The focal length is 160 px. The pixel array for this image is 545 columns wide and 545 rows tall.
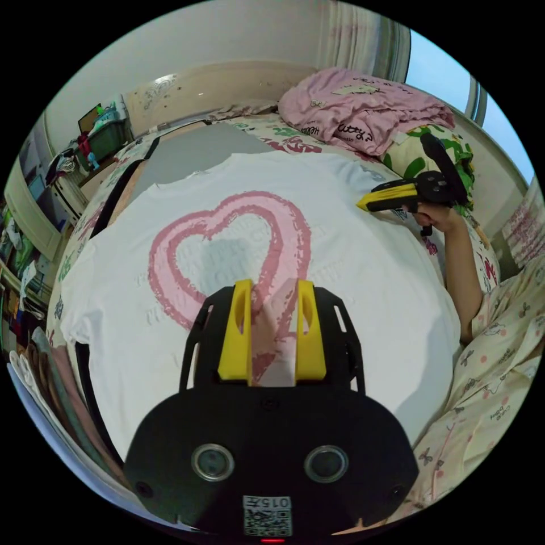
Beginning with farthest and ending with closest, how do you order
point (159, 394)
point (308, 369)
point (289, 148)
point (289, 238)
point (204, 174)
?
point (289, 148) → point (204, 174) → point (289, 238) → point (159, 394) → point (308, 369)

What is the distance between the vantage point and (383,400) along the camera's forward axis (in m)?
0.13

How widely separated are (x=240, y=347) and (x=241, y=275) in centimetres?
13.1

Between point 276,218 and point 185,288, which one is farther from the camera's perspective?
point 276,218

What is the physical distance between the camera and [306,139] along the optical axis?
479 mm

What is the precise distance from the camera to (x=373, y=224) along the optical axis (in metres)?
0.25

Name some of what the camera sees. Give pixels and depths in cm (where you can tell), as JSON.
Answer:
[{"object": "window", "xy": [488, 113]}, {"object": "white t-shirt", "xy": [363, 294], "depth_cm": 18.7}, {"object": "pink blanket", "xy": [363, 113]}]

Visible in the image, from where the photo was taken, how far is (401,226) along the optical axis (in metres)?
0.26

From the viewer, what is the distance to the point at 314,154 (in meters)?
0.40

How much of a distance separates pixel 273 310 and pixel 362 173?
0.47 meters

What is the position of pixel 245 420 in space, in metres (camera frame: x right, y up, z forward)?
(-0.009, -0.047, 0.040)

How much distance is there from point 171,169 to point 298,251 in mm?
474

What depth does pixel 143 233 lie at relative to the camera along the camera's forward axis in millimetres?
231

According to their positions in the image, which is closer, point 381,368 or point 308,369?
point 308,369

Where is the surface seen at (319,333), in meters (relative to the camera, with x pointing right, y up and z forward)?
(0.024, -0.029, 0.079)

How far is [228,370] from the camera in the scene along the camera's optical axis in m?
0.06

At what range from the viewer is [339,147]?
1.538 feet

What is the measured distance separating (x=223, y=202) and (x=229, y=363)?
27.1 cm
